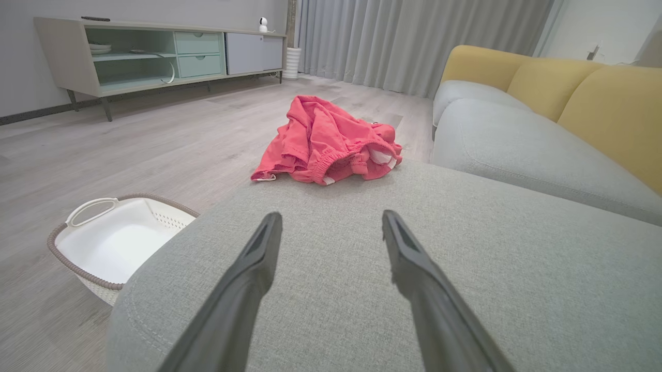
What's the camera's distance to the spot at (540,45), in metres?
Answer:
2.695
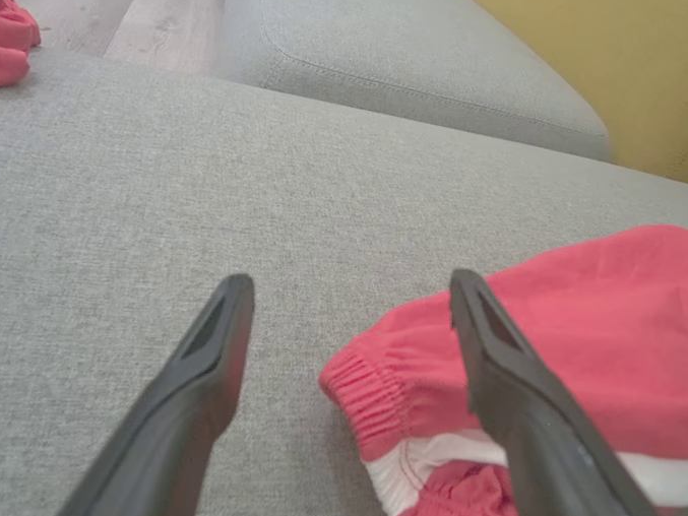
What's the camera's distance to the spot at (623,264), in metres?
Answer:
0.228
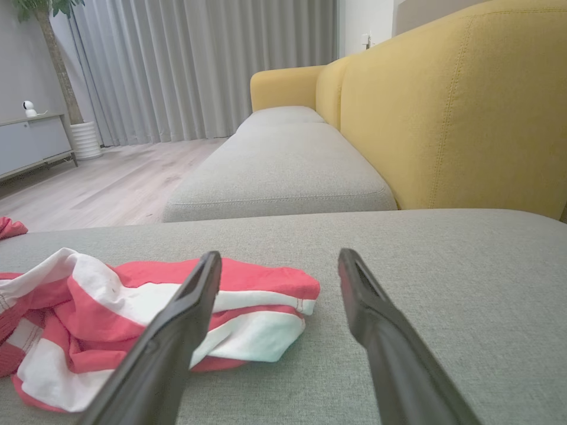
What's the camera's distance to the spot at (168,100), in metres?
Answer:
3.662
